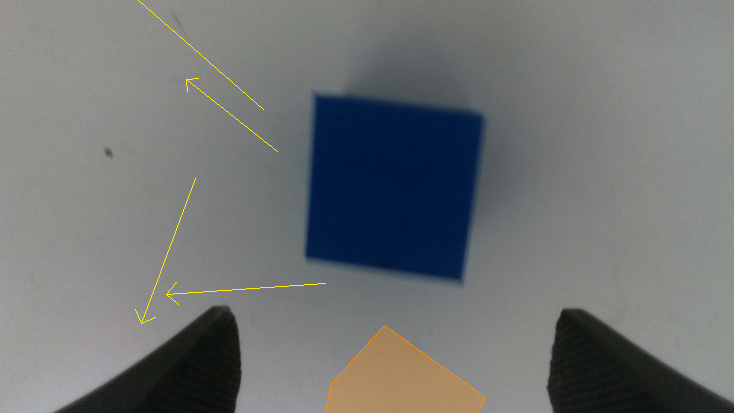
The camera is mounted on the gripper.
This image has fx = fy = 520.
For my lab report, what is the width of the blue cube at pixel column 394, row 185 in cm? 4.9
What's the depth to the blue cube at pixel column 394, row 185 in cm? 15.5
